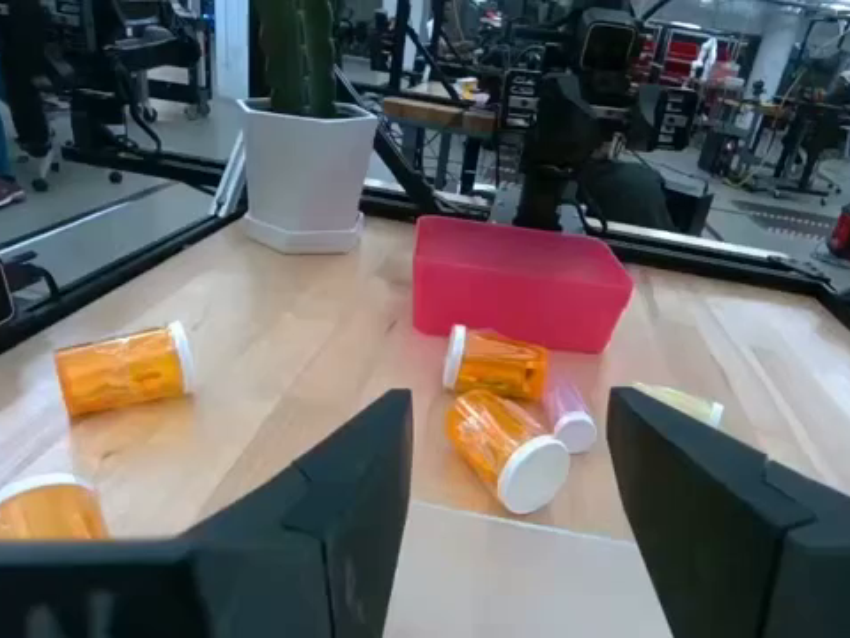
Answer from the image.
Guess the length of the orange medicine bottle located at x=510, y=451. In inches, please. Best guess, 3.1 in.
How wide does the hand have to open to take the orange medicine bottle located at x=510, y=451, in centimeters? Somewhere near 4.3 cm.
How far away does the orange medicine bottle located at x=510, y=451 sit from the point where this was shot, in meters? About 0.298 m.
